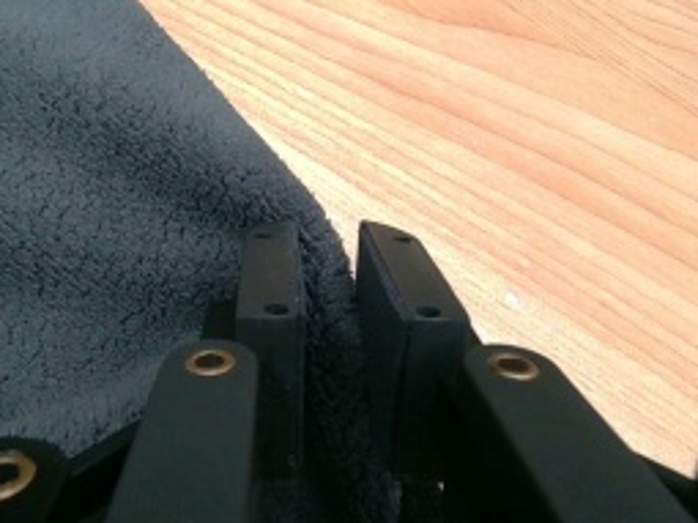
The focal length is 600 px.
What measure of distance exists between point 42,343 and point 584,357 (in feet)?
0.35

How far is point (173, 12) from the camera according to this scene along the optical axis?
0.15 meters

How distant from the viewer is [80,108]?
0.10m

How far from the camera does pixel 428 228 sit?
13.6 centimetres

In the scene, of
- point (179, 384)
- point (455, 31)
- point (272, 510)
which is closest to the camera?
point (179, 384)

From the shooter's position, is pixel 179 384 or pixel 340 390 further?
pixel 340 390

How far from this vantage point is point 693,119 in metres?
0.18

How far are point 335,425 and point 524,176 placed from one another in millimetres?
87

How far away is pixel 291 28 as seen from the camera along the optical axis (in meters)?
0.15

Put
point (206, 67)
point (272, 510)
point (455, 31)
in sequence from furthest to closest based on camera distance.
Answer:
1. point (455, 31)
2. point (206, 67)
3. point (272, 510)

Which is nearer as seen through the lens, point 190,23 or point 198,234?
point 198,234

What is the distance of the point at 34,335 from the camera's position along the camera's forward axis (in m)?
0.09

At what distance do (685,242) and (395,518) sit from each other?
10.8 cm

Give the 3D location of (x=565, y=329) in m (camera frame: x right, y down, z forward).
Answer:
(0.045, 0.015, 0.133)

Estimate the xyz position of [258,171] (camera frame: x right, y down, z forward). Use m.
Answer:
(-0.016, -0.016, 0.104)

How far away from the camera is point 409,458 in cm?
8.2

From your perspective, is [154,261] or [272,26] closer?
[154,261]

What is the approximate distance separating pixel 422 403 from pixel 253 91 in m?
0.09

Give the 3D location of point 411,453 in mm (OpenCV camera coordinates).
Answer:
(8, 26, 82)

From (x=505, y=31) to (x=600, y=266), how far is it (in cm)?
7.5

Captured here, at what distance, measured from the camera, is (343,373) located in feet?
0.31

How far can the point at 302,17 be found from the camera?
0.516 ft

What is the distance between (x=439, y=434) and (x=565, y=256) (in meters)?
0.08
